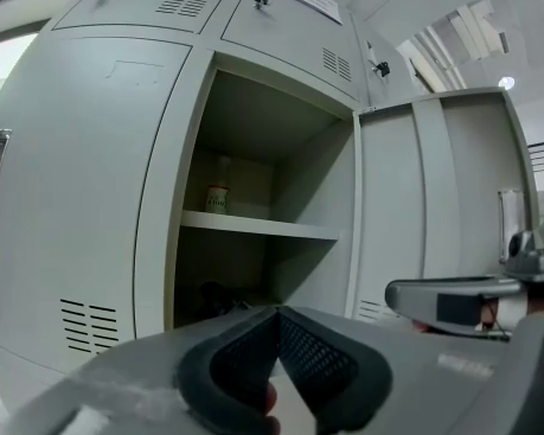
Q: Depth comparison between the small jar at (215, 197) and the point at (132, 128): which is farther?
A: the small jar at (215, 197)
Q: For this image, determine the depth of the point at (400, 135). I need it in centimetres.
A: around 22.6 centimetres
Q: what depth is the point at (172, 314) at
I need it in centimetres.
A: around 16.8 centimetres
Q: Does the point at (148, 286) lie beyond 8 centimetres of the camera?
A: yep
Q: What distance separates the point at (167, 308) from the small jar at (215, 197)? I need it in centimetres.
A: around 36.6 centimetres
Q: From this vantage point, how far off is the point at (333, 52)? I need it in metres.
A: around 0.264 metres
